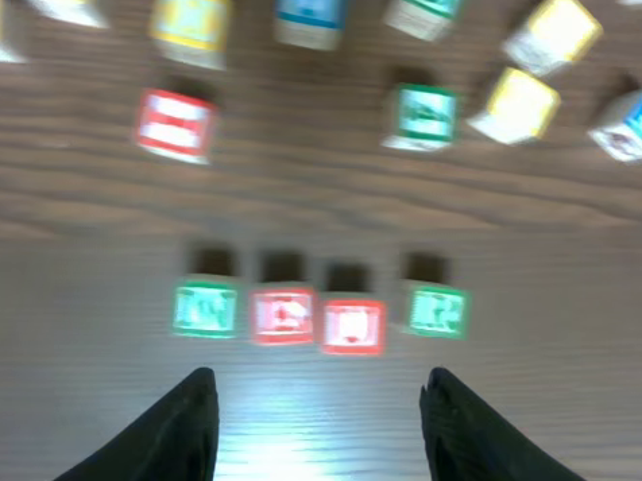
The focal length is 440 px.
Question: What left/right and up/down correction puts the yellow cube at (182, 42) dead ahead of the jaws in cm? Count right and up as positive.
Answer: [-7.0, +6.4]

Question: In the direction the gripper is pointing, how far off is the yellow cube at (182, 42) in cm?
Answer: 18.0

